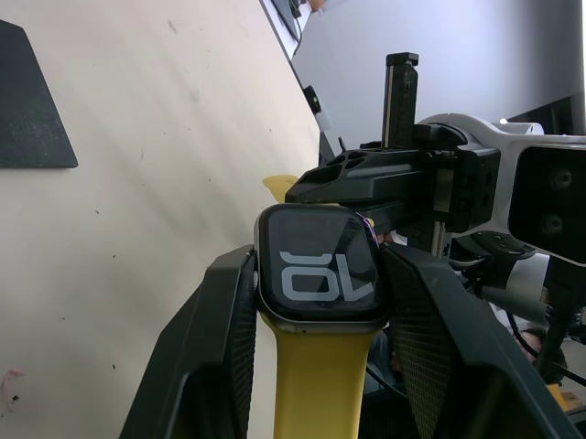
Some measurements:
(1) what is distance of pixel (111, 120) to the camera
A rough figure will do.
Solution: 17 cm
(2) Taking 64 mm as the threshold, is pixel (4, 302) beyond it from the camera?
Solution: Yep
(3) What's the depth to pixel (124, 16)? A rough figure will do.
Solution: 21 cm
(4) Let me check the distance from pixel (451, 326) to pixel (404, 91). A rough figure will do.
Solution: 12 cm
